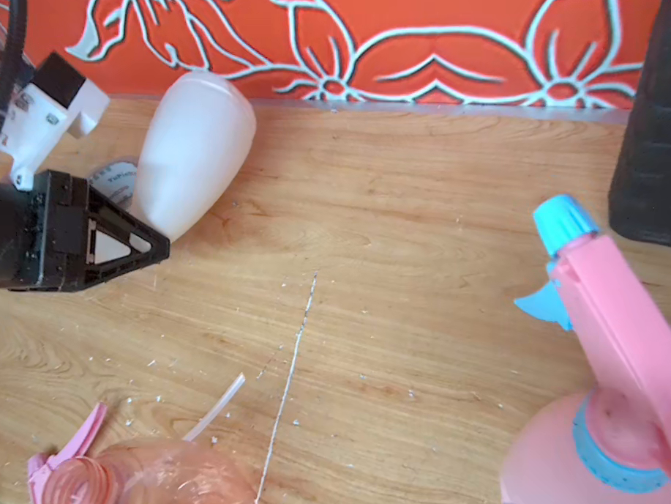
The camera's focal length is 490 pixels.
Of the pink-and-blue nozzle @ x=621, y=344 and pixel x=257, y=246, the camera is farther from pixel x=257, y=246.
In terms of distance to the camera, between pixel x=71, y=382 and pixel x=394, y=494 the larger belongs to pixel x=71, y=382.
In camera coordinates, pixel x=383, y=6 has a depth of 452 mm.
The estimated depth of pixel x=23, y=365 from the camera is 446 mm.
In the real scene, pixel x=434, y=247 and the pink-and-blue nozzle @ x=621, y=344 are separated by 266 mm, point to point.
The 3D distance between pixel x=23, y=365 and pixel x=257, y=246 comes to 239 mm.
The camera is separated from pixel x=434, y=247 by 397 mm.
